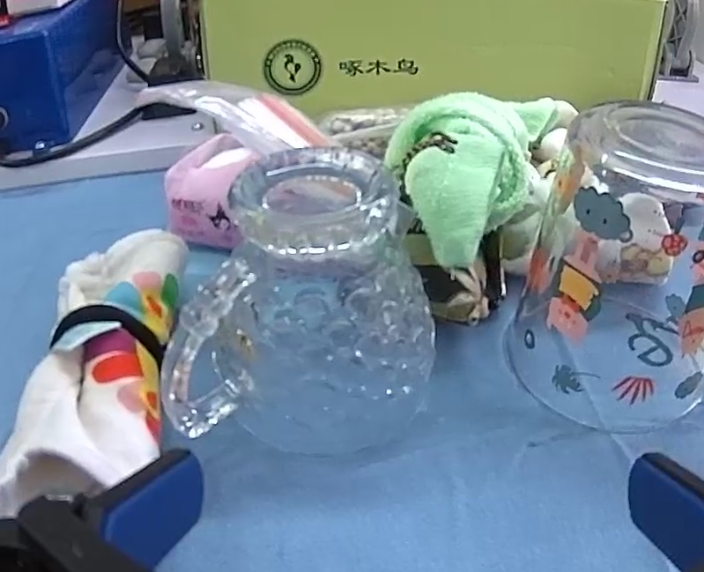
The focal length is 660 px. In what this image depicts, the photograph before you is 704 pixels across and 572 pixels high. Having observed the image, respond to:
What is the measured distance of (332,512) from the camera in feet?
0.661

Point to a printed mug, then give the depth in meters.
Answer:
(649, 276), 0.188 meters

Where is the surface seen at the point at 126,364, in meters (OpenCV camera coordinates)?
(-0.076, 0.026, 0.211)

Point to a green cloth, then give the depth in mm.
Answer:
[473,171], 220 mm

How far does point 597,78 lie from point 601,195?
0.742 feet

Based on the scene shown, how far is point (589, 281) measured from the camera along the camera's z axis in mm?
201

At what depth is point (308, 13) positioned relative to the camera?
1.163ft

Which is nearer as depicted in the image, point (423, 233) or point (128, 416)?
point (128, 416)

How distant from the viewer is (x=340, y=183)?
210mm

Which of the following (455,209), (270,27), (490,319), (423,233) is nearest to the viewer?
(455,209)

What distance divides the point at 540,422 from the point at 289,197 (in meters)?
0.119

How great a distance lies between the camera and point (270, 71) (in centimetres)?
37.4

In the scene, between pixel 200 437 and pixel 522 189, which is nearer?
pixel 200 437

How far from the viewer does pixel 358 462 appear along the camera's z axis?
217 millimetres

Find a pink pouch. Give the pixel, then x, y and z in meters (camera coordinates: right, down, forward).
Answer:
[203, 197], at (-0.070, -0.041, 0.303)

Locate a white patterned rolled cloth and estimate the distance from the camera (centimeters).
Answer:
(99,364), 20.7 centimeters

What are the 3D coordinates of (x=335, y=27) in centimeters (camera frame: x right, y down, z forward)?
(-1.2, -14.9, 35.9)

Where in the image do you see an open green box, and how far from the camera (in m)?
(427, 37), 0.363 m

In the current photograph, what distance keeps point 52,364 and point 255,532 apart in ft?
0.285

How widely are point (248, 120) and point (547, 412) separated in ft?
0.535

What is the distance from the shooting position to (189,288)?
29.8 centimetres

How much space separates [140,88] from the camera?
0.480 metres

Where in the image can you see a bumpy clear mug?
(313, 312)
